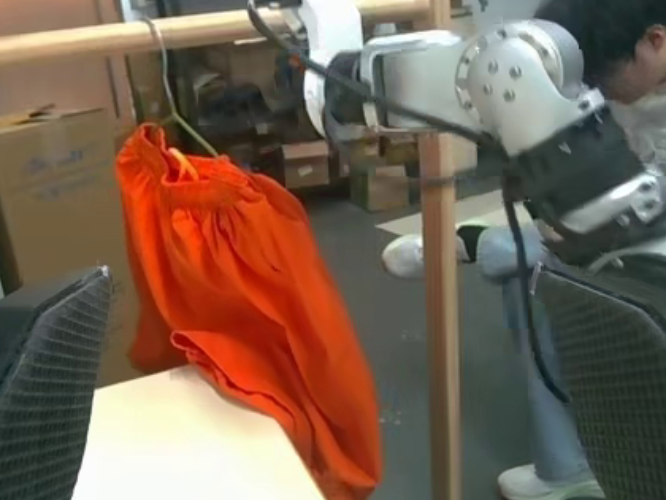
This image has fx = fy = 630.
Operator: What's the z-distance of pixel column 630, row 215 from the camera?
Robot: I'd say 32.4 centimeters.
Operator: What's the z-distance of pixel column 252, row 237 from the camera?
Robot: I'd say 50.0 centimeters.
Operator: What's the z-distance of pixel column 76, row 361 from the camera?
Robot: I'd say 8.3 centimeters.
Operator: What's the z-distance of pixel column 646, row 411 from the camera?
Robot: I'd say 7.8 centimeters.
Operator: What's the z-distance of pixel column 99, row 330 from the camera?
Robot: I'd say 9.4 centimeters.
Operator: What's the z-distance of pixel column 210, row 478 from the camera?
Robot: I'd say 42.7 centimeters.
